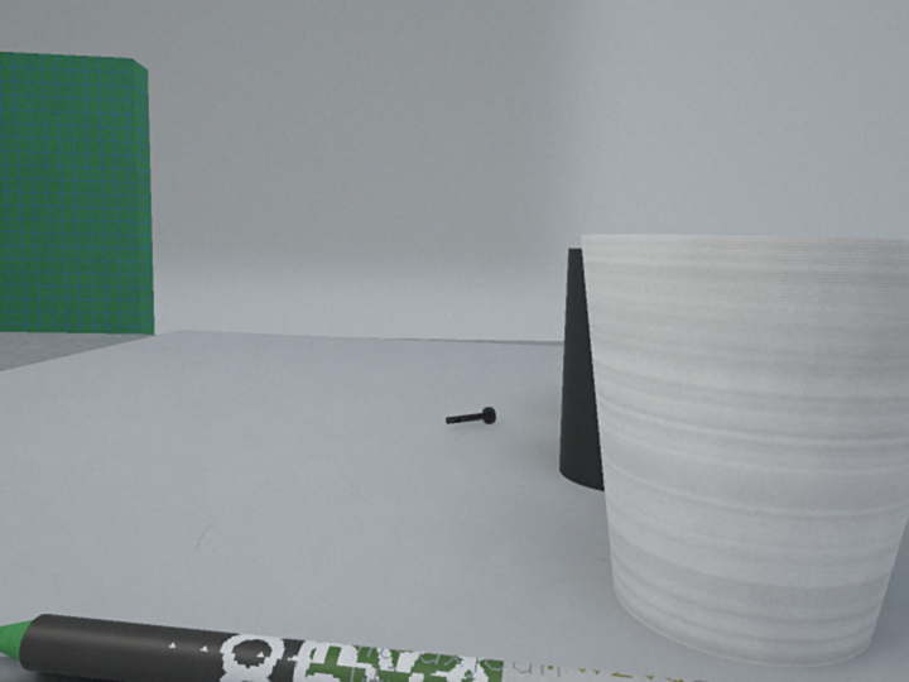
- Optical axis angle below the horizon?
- Around 7°
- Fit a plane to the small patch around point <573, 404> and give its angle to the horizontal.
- Around 90°
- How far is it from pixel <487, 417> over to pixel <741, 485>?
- Around 17.9cm
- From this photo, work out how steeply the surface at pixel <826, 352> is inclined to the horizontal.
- Around 82°
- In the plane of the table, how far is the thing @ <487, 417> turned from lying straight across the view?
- Around 33°
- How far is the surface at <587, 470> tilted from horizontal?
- Around 89°
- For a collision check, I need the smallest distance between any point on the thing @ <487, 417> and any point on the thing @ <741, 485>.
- Around 12.2cm
